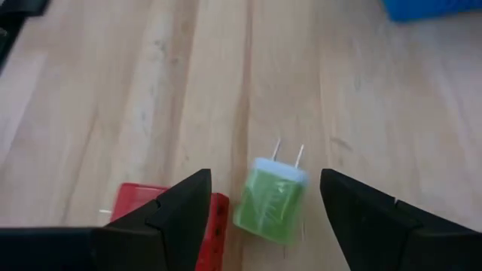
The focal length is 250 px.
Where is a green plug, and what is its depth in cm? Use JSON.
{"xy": [270, 199], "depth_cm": 10.9}
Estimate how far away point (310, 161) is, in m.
0.141
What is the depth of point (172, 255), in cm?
6.5
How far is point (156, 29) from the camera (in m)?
0.205
